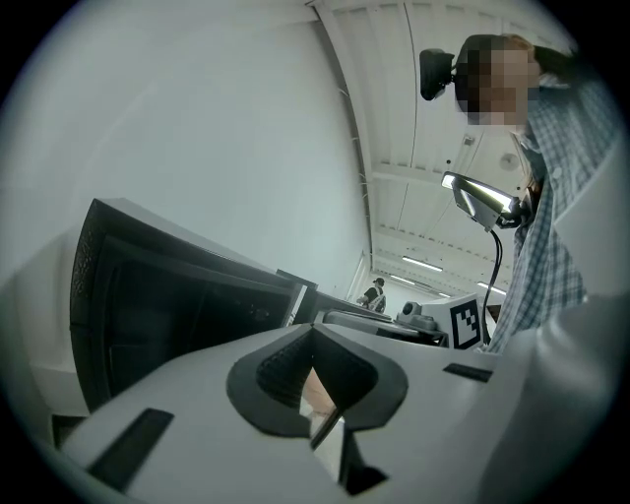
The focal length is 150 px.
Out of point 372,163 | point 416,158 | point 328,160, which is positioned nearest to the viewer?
point 328,160

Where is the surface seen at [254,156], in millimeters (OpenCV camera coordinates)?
(-297, -474, 621)

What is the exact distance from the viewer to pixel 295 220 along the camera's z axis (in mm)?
1049

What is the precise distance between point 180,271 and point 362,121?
186.6cm

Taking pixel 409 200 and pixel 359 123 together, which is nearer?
pixel 359 123

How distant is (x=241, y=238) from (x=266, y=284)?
566 millimetres

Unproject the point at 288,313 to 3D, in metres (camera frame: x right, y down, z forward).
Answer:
(-0.062, 0.142, 0.331)

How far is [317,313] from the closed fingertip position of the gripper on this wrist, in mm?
230

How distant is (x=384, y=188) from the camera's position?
2285 mm

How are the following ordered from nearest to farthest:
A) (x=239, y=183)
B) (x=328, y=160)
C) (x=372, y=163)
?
(x=239, y=183) < (x=328, y=160) < (x=372, y=163)

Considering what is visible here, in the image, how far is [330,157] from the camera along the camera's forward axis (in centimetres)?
121.3

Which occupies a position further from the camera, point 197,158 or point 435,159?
point 435,159

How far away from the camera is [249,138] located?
1.842ft

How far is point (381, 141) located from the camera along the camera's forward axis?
152.9 cm

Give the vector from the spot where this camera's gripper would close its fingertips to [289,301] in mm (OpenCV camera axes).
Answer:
(-66, 59, 219)

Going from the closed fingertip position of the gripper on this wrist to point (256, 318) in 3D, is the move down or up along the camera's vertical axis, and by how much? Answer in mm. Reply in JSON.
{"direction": "down", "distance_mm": 105}

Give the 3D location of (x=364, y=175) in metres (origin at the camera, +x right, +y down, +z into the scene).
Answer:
(0.756, -1.183, 2.062)

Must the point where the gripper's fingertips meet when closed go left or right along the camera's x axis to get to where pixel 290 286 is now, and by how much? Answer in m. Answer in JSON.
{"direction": "left", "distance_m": 0.060}

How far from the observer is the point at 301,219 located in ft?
3.641

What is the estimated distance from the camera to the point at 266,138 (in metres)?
0.636

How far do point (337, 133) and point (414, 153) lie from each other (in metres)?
1.081

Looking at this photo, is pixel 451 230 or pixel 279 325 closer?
pixel 279 325

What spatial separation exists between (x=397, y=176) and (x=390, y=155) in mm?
312

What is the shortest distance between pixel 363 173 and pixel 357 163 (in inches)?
9.81

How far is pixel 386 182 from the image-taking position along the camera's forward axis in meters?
2.136

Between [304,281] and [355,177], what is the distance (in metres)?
1.984

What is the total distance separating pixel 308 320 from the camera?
321 millimetres
